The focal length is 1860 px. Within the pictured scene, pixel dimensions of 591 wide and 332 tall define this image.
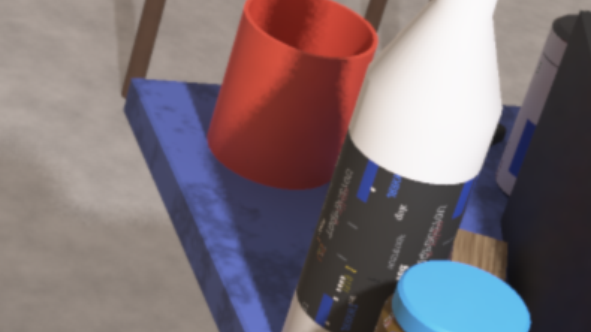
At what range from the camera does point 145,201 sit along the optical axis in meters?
2.42

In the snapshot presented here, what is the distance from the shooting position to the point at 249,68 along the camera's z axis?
120.9 cm

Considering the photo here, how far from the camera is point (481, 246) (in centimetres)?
120.5

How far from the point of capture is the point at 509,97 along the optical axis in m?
2.96

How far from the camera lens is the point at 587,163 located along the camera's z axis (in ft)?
3.58

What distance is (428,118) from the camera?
0.97 m

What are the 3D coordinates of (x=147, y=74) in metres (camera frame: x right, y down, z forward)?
(-0.213, -0.133, 2.709)

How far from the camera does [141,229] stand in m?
2.37

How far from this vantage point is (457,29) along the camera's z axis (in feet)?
3.16

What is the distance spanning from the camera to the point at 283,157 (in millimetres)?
1225
